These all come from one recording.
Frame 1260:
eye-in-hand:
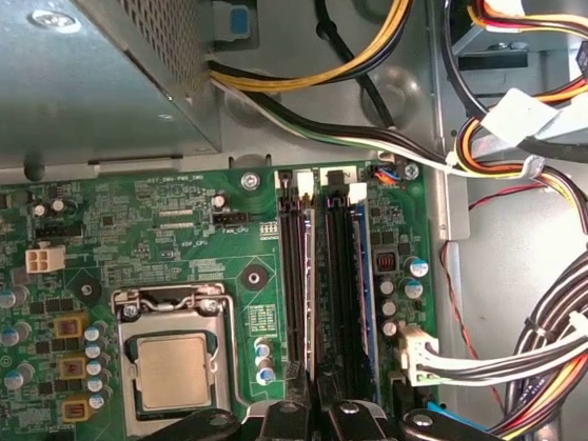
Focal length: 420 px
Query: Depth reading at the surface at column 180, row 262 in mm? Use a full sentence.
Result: The camera is separated from the surface at column 180, row 262 by 187 millimetres.
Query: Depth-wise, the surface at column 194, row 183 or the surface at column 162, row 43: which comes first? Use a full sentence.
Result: Of the surface at column 194, row 183 and the surface at column 162, row 43, nearest the camera position is the surface at column 162, row 43.
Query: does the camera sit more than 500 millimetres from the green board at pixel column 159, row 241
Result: no
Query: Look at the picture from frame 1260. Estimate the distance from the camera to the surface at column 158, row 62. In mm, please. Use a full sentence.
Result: Relative to the camera, the surface at column 158, row 62 sits at a depth of 94 millimetres.
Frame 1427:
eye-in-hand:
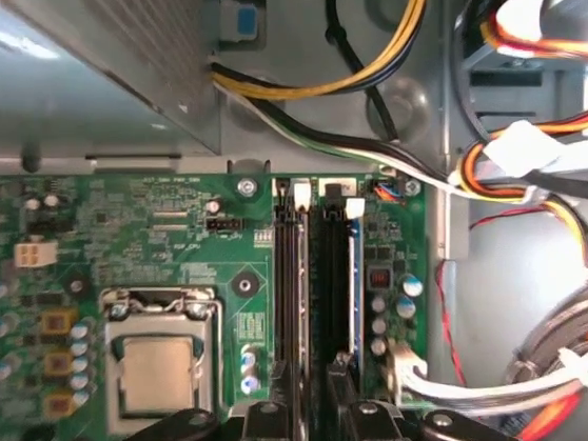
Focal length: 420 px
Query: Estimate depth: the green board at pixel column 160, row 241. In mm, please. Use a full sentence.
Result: The z-distance from the camera to the green board at pixel column 160, row 241 is 185 millimetres.
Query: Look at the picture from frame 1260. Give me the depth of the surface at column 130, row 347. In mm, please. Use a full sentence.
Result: In camera coordinates, the surface at column 130, row 347 has a depth of 182 millimetres.
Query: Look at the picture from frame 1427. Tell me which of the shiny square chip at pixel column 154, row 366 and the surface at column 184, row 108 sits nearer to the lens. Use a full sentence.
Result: Looking at the shiny square chip at pixel column 154, row 366 and the surface at column 184, row 108, the camera sits closer to the surface at column 184, row 108.
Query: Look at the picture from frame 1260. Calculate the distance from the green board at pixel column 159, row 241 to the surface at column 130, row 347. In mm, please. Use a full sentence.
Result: The straight-line distance between the green board at pixel column 159, row 241 and the surface at column 130, row 347 is 48 millimetres.
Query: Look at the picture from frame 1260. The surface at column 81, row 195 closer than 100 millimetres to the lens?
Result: no
